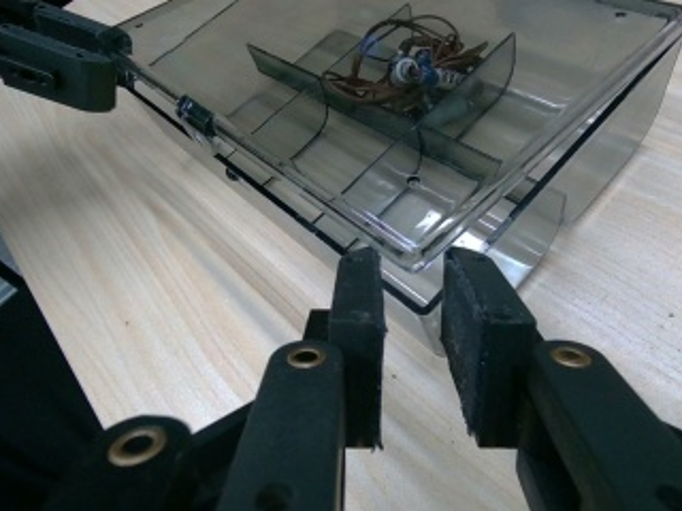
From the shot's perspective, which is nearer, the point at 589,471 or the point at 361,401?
the point at 589,471

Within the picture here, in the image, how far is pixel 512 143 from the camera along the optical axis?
0.184m

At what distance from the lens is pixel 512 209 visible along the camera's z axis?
11.3 centimetres

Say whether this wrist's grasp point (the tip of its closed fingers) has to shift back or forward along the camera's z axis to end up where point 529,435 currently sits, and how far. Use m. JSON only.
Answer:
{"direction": "back", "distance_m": 0.042}

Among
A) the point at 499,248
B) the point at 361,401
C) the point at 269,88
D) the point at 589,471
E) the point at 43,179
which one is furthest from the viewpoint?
the point at 43,179

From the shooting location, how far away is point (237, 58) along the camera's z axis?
239 millimetres

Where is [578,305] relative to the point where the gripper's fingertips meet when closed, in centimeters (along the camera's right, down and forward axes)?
(6.0, 1.0, 3.2)

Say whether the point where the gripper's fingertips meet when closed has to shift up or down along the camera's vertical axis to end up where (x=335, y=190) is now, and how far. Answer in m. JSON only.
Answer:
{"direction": "up", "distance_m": 0.034}

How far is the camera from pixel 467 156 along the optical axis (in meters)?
0.158

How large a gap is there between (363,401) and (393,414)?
0.077m

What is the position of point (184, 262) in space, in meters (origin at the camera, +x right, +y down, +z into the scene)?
(-0.068, 0.003, 0.209)

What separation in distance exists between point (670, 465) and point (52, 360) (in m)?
0.329

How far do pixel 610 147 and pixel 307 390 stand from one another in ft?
0.422

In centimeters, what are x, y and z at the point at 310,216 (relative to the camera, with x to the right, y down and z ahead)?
(-0.8, -1.1, 13.1)

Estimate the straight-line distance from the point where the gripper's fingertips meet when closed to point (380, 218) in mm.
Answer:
74

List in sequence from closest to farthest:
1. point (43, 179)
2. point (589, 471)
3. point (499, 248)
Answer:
point (589, 471)
point (499, 248)
point (43, 179)

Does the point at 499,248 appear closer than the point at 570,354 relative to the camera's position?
No

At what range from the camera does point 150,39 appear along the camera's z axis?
214 mm

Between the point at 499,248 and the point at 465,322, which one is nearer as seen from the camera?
the point at 465,322

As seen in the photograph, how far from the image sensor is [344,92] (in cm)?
19.8

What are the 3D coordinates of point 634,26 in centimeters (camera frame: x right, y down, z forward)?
(9.4, -7.4, 14.1)

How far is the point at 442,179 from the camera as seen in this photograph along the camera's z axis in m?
0.181

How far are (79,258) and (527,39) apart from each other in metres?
0.225

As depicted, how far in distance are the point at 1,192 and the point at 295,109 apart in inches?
7.51

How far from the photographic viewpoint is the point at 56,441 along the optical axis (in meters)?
0.269

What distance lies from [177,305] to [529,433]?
0.159 m

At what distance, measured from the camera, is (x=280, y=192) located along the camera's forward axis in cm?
13.8
